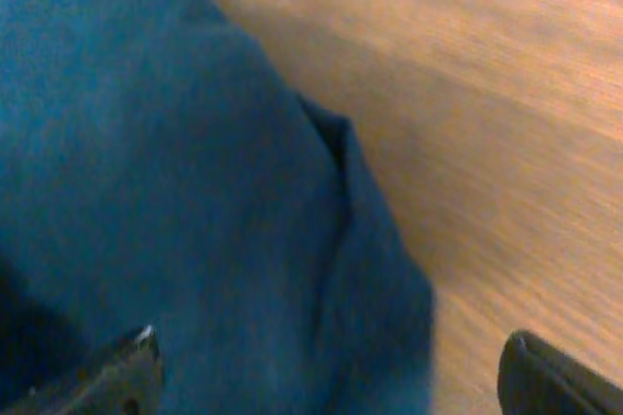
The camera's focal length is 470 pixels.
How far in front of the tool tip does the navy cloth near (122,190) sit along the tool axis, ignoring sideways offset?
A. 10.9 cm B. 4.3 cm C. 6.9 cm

A. 10.9 cm

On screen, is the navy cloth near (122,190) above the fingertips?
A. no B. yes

B. yes

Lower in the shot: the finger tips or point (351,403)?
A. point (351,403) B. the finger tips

A. point (351,403)

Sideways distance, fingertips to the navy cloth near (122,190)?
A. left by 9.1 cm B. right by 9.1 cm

A. left by 9.1 cm

